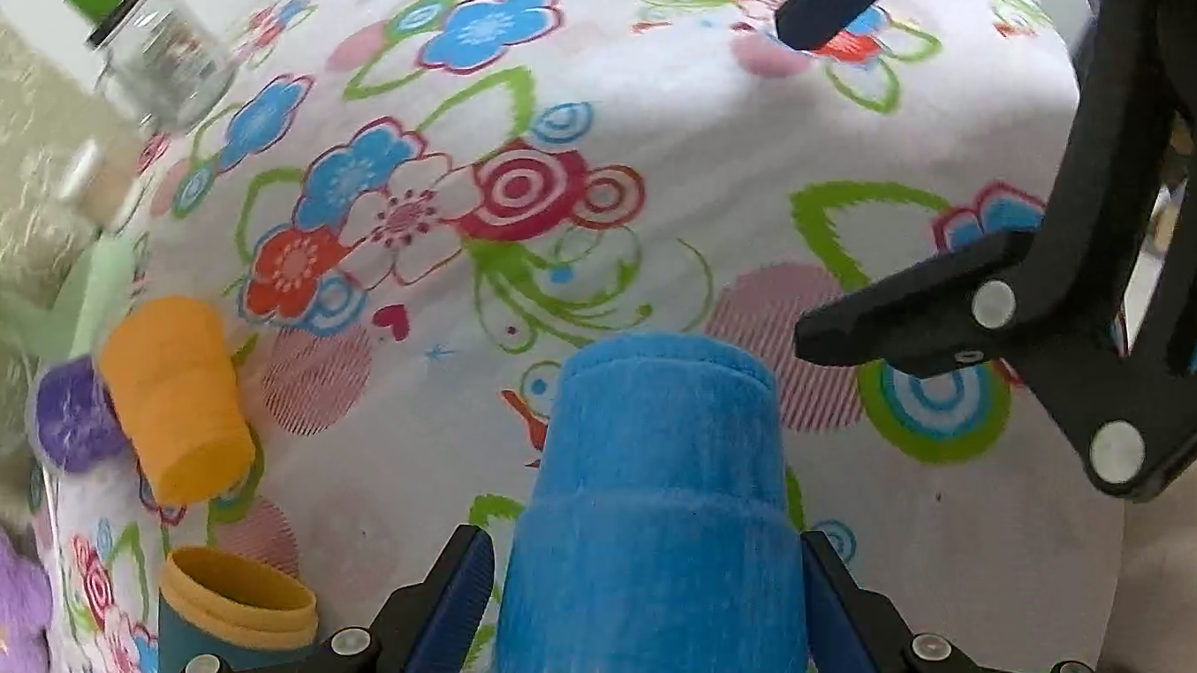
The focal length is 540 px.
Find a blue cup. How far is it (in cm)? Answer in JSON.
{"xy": [658, 529], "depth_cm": 8.7}
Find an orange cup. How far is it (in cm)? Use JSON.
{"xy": [177, 410], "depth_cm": 15.7}
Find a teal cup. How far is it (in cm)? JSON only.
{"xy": [234, 626], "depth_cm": 12.8}
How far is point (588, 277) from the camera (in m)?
0.191
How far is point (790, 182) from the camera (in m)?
0.189
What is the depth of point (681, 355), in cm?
10.7
